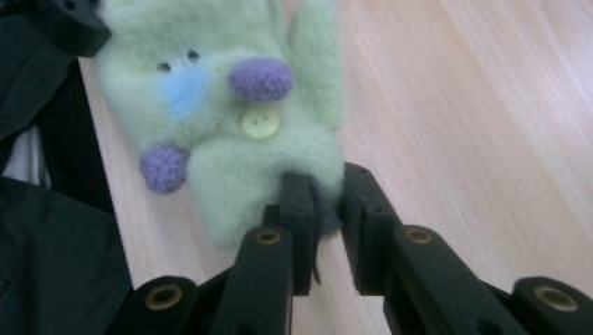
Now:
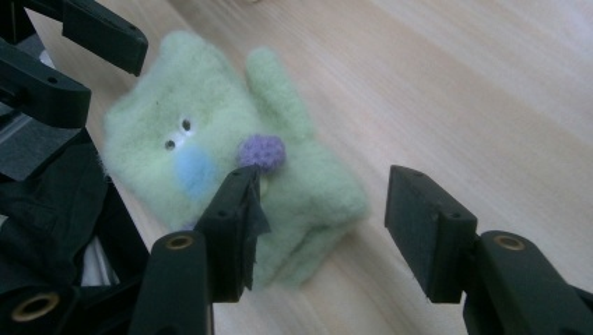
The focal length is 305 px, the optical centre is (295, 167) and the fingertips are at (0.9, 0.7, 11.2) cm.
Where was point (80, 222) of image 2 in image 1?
[20, 102]
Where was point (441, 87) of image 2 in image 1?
[468, 109]
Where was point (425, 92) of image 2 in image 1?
[453, 109]
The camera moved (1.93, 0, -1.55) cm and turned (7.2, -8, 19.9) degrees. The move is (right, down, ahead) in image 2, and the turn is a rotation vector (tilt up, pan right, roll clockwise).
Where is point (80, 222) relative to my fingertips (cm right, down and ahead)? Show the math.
In image 1: (20, 102)
Lens distortion: small
Corrected for the turn = (20, 102) rotated by (-7.2, 8, -19.9) degrees = (90, 225)
Shift in x = 90 − 80 = 10 px
Pixels from centre = 90 − 295 = -205 px
Depth = (focal length × move right − pixels from centre × move ahead) / shift = (305 × 1.93 − (-205) × (-1.55)) / 10 = (588.65 − 317.75) / 10 = 270.9 / 10 = 27.1 cm
Right of the camera ≈ -19.4 cm
Down from the camera ≈ 5.0 cm
From the fingertips = (right, down, depth) − fingertips = (-19.4, 5.0, 27.1) − (0.9, 0.7, 11.2) = (-20.3, 4.3, 15.9) cm
Would the fingertips close on that exact spot? no
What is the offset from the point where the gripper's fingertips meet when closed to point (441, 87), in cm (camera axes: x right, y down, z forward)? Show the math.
In image 1: (468, 109)
Lens distortion: small
Corrected for the turn = (468, 109) rotated by (-7.2, 8, -19.9) degrees = (496, 78)
Shift in x = 496 − 441 = 55 px
Pixels from centre = 496 − 295 = 201 px
Depth = (focal length × move right − pixels from centre × move ahead) / shift = (305 × 1.93 − 201 × (-1.55)) / 55 = (588.65 − (-311.55)) / 55 = 900.2 / 55 = 16.4 cm
Right of the camera = (x − centre x) × depth / focal length = (441 − 295) × 16.4 / 305 = 7.9 cm
Down from the camera = (y − centre y) × depth / focal length = (87 − 167) × 16.4 / 305 = -4.3 cm
From the fingertips = (right, down, depth) − fingertips = (7.9, -4.3, 16.4) − (0.9, 0.7, 11.2) = (7.0, -5.0, 5.2) cm
Would the fingertips close on that exact spot? no
